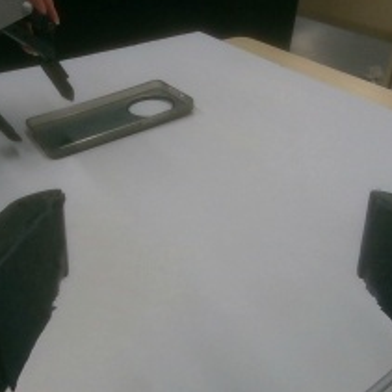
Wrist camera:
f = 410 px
Q1. How far back from the lens is the case located at <110, 118>?
(A) 6 centimeters
(B) 12 centimeters
(C) 22 centimeters
(D) 42 centimeters
A1. (D)

Q2. Find the depth of the surface at <223, 249>.
(A) 27 centimeters
(B) 16 centimeters
A2. (A)

Q3. Taking 300 centimeters as the threshold, is the surface at <225, 19> beyond it from the camera?
(A) Yes
(B) No
A3. (B)

Q4. Which lies at the greater depth: the surface at <333, 242> or the surface at <387, 23>?
(A) the surface at <333, 242>
(B) the surface at <387, 23>
A4. (B)

Q5. Quick check: how far is the case located at <110, 118> from the surface at <225, 19>?
(A) 21 centimeters
(B) 62 centimeters
(C) 36 centimeters
(D) 108 centimeters
A5. (D)

Q6. Is the surface at <214, 192> nearer than 10 centimeters to the camera or not?
(A) No
(B) Yes
A6. (A)

Q7. What distance separates the surface at <374, 339> from the camera?
(A) 7 centimeters
(B) 22 centimeters
(C) 12 centimeters
A7. (B)

Q8. Determine whether the surface at <97, 349> is located at a distance greater than 15 centimeters from the camera.
(A) Yes
(B) No
A8. (A)

